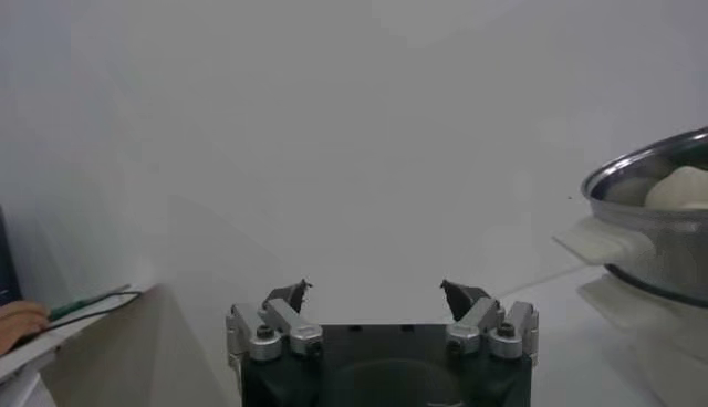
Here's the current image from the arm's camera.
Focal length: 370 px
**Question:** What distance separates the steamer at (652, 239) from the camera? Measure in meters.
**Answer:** 0.278 metres.

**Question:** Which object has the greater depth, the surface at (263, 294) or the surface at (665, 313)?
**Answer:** The surface at (263, 294).

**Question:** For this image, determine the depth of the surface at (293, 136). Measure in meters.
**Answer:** 0.642 metres.

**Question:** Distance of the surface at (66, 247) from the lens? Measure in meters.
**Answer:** 0.697 metres.

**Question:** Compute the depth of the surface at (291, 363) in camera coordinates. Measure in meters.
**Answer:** 0.147 metres.

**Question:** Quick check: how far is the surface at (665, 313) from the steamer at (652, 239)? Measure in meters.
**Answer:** 0.066 metres.

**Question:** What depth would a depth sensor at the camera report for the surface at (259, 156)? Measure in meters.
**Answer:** 0.651 metres.

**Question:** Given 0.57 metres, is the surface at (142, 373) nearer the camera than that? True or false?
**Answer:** False.

